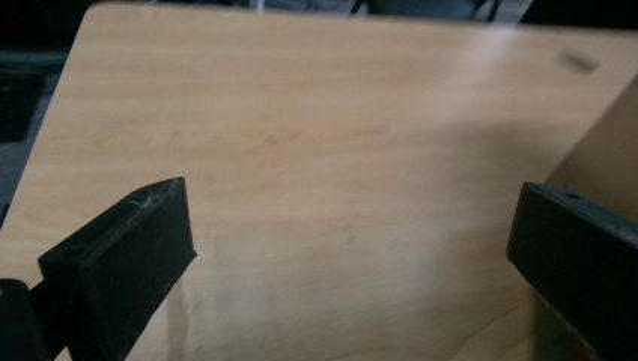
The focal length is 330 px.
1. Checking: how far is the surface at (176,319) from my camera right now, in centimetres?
approximately 14.8 centimetres
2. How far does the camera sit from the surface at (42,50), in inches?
approximately 38.1 inches
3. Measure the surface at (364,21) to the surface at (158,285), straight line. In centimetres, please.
approximately 38.4 centimetres
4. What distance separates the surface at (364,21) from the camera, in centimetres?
approximately 38.4 centimetres
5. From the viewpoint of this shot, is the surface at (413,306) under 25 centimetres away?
yes
